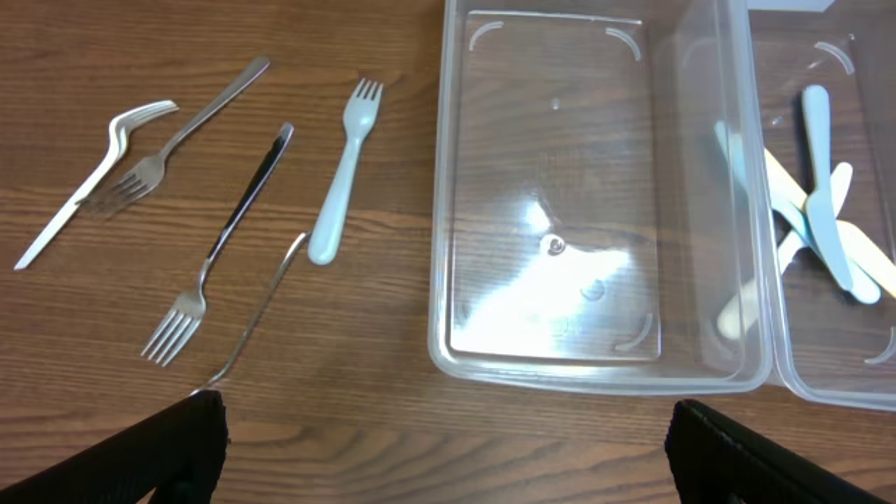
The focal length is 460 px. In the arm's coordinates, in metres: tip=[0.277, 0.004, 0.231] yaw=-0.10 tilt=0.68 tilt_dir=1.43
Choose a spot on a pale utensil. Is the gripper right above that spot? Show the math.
Pale utensil: at (137, 116)
Spot straight below the gripper: (438, 374)
Offset right in the image ~ -0.243 m
Offset up in the image ~ 0.198 m
Image right, in the arm's axes = (cos(yaw), sin(yaw)) = (cos(-0.10), sin(-0.10)) = (0.995, -0.100)
Image up, in the arm's axes = (-sin(yaw), cos(yaw)) = (0.100, 0.995)
Move = offset right * image right + offset up * image up = -0.243 * (0.995, -0.100) + 0.198 * (0.100, 0.995) = (-0.222, 0.221) m
Target = tip + move = (0.277, 0.004) + (-0.222, 0.221) = (0.055, 0.225) m
Distance to move = sqrt((-0.222)**2 + 0.221**2) = 0.313 m
Lined up (within 0.02 m)? 0.313 >= 0.02, so no
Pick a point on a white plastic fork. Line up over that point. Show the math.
White plastic fork: at (359, 118)
Spot straight below the gripper: (438, 374)
Offset right in the image ~ -0.066 m
Offset up in the image ~ 0.199 m
Image right, in the arm's axes = (cos(yaw), sin(yaw)) = (cos(-0.10), sin(-0.10)) = (0.995, -0.100)
Image up, in the arm's axes = (-sin(yaw), cos(yaw)) = (0.100, 0.995)
Move = offset right * image right + offset up * image up = -0.066 * (0.995, -0.100) + 0.199 * (0.100, 0.995) = (-0.046, 0.205) m
Target = tip + move = (0.277, 0.004) + (-0.046, 0.205) = (0.231, 0.209) m
Distance to move = sqrt((-0.046)**2 + 0.205**2) = 0.210 m
Already lined up (within 0.02 m)? 0.210 >= 0.02, so no
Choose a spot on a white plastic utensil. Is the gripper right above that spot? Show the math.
White plastic utensil: at (816, 100)
Spot straight below the gripper: (438, 374)
Offset right in the image ~ 0.309 m
Offset up in the image ~ 0.219 m
Image right, in the arm's axes = (cos(yaw), sin(yaw)) = (cos(-0.10), sin(-0.10)) = (0.995, -0.100)
Image up, in the arm's axes = (-sin(yaw), cos(yaw)) = (0.100, 0.995)
Move = offset right * image right + offset up * image up = 0.309 * (0.995, -0.100) + 0.219 * (0.100, 0.995) = (0.329, 0.187) m
Target = tip + move = (0.277, 0.004) + (0.329, 0.187) = (0.606, 0.191) m
Distance to move = sqrt(0.329**2 + 0.187**2) = 0.378 m
Lined up (within 0.02 m)? 0.378 >= 0.02, so no
